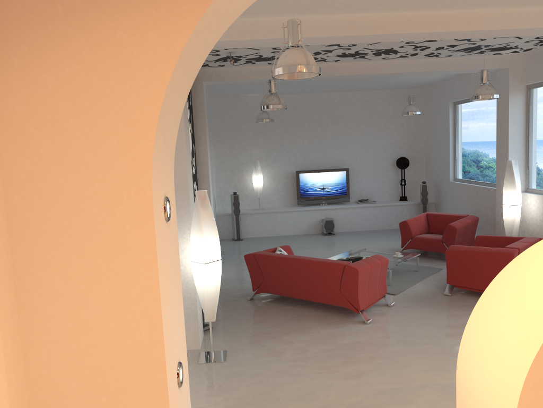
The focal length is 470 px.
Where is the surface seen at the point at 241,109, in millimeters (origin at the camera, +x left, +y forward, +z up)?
(760, 11925, 2400)

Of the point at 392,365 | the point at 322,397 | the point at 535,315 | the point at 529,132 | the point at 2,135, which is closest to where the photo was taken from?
the point at 2,135

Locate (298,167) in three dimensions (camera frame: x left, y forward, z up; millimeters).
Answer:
(-707, 12177, 941)

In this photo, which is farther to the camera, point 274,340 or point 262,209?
point 262,209

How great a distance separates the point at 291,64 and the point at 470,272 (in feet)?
14.4

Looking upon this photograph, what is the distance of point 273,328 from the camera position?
5.73 meters

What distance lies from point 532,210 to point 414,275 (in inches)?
89.3

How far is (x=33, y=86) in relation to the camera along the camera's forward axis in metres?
1.57

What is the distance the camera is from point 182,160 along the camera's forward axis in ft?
16.4

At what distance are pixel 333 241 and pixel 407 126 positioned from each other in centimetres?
386

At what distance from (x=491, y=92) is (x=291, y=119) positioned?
607cm

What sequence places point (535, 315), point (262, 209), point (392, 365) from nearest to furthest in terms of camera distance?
1. point (535, 315)
2. point (392, 365)
3. point (262, 209)

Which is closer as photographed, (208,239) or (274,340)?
(208,239)

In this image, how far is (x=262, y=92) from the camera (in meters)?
11.2

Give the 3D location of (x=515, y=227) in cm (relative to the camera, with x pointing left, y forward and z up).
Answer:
(-399, 771, -38)

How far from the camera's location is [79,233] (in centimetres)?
164

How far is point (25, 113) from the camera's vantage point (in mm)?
1582

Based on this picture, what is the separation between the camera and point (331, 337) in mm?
5376

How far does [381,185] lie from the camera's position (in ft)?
40.5

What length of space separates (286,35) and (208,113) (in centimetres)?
625

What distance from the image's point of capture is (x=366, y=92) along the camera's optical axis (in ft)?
39.5

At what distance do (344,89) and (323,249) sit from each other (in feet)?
13.5

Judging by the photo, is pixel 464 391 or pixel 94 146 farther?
pixel 464 391
